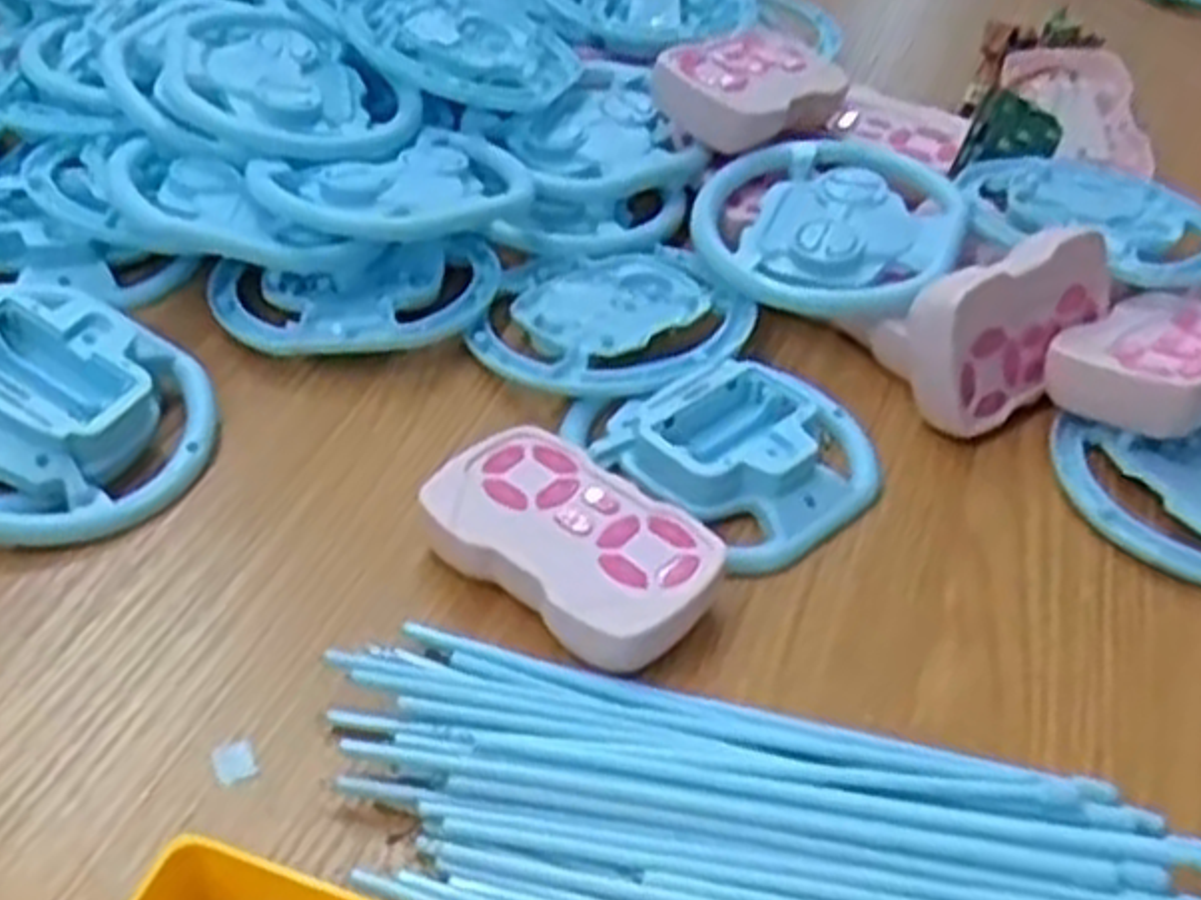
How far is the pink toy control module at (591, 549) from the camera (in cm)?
40.6
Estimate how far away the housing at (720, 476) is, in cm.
45.2
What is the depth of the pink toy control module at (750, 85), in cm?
56.9
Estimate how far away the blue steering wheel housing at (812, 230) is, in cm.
51.7
